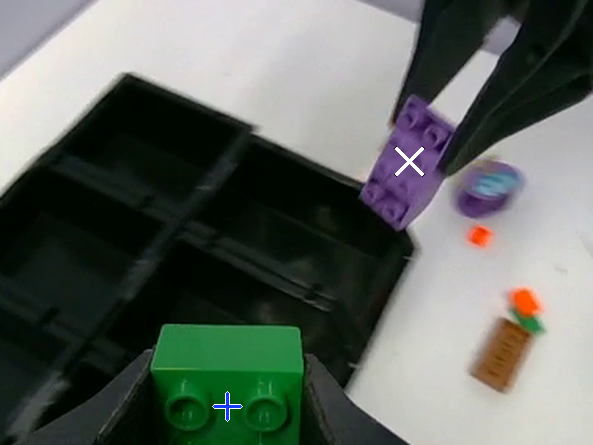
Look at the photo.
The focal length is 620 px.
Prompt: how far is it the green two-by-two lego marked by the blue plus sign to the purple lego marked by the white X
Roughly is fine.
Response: 0.22 meters

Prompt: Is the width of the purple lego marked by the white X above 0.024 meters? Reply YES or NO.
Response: YES

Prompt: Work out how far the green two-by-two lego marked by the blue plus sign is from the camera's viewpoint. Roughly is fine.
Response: 0.13 meters

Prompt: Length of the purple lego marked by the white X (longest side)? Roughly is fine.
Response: 0.06 meters

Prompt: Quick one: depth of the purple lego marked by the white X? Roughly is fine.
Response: 0.31 meters

